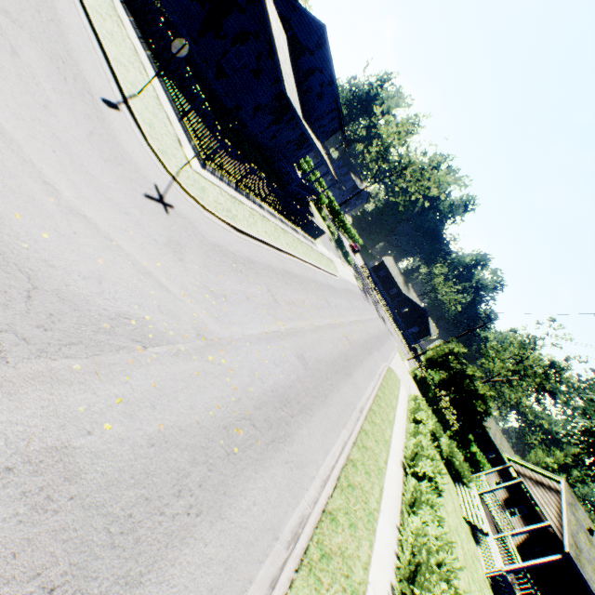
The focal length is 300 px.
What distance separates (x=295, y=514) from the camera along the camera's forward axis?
20.2 feet

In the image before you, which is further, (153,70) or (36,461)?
(153,70)

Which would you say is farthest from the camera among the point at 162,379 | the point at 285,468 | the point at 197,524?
the point at 285,468

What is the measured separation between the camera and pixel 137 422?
4.30 metres

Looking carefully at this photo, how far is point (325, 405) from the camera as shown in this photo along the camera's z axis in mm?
10312

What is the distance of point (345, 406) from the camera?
1188cm

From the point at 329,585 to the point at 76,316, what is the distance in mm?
6725

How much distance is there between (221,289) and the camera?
8.29 m

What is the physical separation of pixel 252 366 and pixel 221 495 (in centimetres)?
310

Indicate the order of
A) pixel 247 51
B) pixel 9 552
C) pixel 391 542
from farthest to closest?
pixel 247 51
pixel 391 542
pixel 9 552

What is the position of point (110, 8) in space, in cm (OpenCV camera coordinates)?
(-764, -1177, 1213)

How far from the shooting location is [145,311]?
551 cm

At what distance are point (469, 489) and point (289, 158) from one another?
36.9 metres

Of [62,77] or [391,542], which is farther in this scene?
[391,542]

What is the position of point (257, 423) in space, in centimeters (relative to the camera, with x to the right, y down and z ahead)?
(-90, 280, 662)

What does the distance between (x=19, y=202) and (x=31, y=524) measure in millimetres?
4313

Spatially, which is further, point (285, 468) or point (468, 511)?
point (468, 511)

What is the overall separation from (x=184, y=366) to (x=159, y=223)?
12.5 ft

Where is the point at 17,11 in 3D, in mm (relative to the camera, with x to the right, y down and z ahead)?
(-6518, -6648, 6918)

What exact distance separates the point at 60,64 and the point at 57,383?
822cm

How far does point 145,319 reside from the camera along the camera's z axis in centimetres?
542

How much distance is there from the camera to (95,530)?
10.8 feet

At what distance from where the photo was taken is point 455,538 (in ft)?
51.1
